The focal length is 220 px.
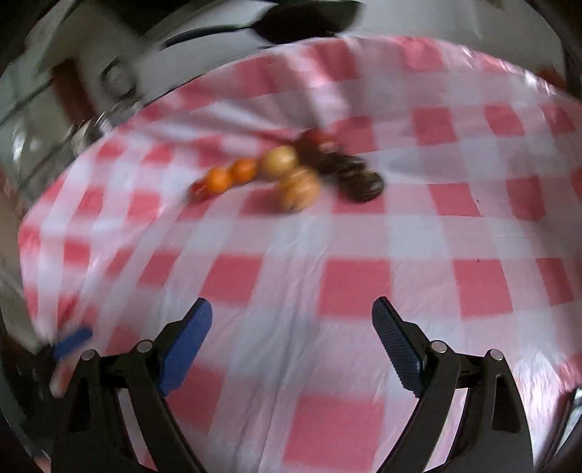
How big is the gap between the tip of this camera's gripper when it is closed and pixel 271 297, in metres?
0.051

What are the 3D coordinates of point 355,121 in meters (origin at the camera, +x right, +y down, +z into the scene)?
(0.083, -0.160, 0.260)

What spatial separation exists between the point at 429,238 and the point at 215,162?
0.316 metres

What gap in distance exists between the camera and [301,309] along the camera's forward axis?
0.164m

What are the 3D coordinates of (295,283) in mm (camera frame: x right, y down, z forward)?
(2, 34, 181)

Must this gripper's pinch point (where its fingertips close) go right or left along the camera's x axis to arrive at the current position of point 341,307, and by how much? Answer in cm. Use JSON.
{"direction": "right", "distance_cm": 3.5}

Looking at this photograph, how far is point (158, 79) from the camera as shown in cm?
71.5

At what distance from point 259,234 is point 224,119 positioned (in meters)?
0.192

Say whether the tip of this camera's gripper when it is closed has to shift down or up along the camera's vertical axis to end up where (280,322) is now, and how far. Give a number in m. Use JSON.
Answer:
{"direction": "down", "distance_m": 0.024}

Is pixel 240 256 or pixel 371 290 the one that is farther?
pixel 240 256

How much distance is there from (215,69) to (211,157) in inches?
5.67

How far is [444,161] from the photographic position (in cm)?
21.2

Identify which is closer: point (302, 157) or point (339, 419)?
point (339, 419)

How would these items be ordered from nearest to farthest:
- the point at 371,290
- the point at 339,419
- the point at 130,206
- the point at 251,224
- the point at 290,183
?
the point at 339,419
the point at 371,290
the point at 290,183
the point at 251,224
the point at 130,206

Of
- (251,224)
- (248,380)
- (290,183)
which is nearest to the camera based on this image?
(248,380)

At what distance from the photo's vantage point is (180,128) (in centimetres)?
30.6

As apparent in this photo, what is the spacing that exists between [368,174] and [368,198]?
0.026 m

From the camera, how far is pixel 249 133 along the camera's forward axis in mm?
297

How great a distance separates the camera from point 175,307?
191 mm

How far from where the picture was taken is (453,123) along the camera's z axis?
0.199m

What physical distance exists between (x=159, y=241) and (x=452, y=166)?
1.286ft

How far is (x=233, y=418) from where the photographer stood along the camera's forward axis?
0.115 m

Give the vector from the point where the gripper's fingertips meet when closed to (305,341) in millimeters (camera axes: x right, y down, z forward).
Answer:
(8, 33, 16)

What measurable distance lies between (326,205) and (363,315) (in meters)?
0.128

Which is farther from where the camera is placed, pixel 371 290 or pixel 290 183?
pixel 290 183

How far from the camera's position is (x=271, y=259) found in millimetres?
204

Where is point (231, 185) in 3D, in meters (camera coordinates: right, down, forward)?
(-0.087, -0.081, 0.306)
